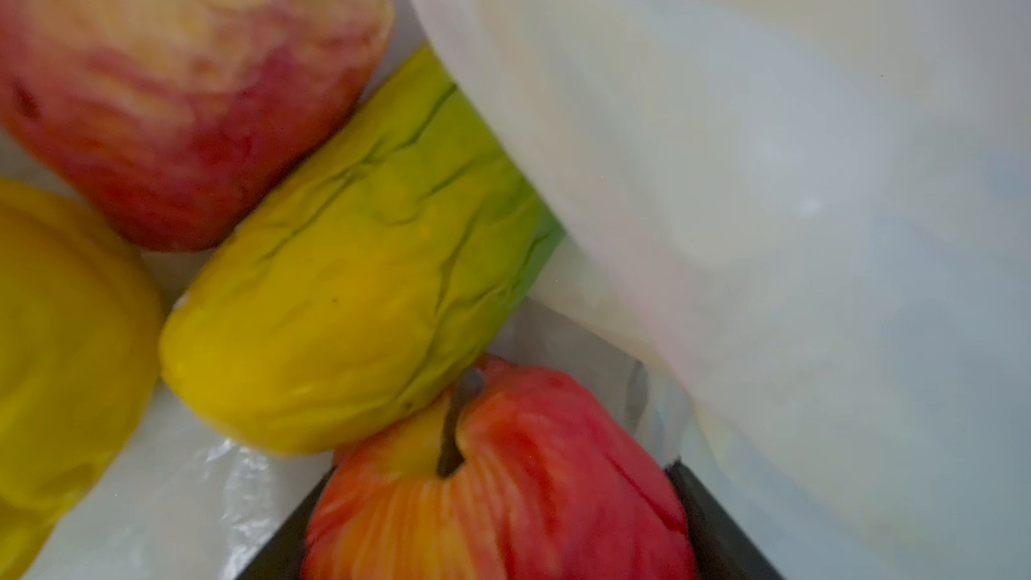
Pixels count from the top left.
Question: If this photo is mirrored horizontally, which side of the red fruit seen at (x=159, y=56) will the red apple seen at (x=509, y=523) be on, left or right? Answer in JSON.
Answer: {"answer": "left"}

Question: Does nudging the red apple seen at (x=509, y=523) on its left side, as the camera sees it, move it closer or farther, relative to the red fruit seen at (x=159, y=56)? Answer in JSON.
Answer: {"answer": "farther"}

Question: If the gripper ignored the item closer to the image's top edge, which of the yellow fruit seen at (x=364, y=286) or the red apple seen at (x=509, y=523) would it pick? Answer in JSON.
Answer: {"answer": "the red apple"}

Question: Which of the yellow fruit seen at (x=364, y=286) or the red apple seen at (x=509, y=523) would a wiper moving upward from the image's bottom border reach sooner? Answer in JSON.
Answer: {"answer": "the red apple"}

